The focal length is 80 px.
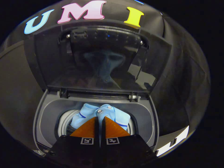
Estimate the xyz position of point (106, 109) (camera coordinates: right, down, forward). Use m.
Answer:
(-0.010, 0.064, 0.159)

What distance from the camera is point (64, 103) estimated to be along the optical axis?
0.584ft

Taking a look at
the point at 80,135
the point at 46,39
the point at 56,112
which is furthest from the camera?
the point at 56,112

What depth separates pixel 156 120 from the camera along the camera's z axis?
0.176 meters

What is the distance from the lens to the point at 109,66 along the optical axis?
180 millimetres

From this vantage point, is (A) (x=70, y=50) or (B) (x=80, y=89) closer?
(A) (x=70, y=50)

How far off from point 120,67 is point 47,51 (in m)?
0.195

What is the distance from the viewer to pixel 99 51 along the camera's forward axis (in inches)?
5.97

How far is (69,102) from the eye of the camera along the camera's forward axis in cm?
17.8

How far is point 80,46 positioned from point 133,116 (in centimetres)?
28.8

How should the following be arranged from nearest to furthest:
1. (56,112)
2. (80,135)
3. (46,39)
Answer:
(80,135) → (46,39) → (56,112)

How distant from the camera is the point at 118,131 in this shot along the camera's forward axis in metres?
0.087

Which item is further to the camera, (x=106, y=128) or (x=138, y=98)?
(x=138, y=98)

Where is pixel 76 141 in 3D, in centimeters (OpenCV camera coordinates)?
(-3.5, 7.1, 5.2)

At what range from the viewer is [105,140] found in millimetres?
64

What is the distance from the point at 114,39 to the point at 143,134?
298 mm

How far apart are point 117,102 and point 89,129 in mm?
123

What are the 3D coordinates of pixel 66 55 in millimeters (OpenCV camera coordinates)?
(-100, -77, 141)

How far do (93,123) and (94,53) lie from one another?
160 millimetres

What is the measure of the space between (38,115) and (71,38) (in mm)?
232

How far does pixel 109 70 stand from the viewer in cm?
18.6

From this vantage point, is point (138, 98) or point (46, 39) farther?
point (138, 98)

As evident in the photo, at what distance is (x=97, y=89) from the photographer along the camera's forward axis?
0.213 metres
